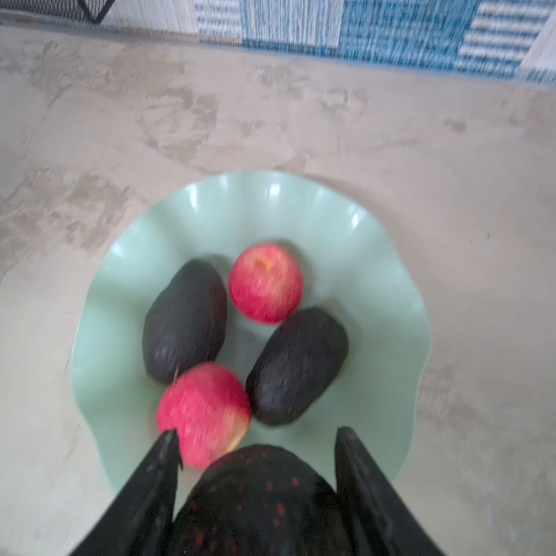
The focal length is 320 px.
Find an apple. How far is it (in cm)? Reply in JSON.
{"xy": [265, 274], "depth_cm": 22.7}
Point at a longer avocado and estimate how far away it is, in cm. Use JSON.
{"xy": [262, 506], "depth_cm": 7.2}
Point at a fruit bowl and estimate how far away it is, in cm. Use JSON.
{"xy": [234, 211], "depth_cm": 26.5}
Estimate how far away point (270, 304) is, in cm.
22.9
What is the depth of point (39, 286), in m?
0.30
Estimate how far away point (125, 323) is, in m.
0.23
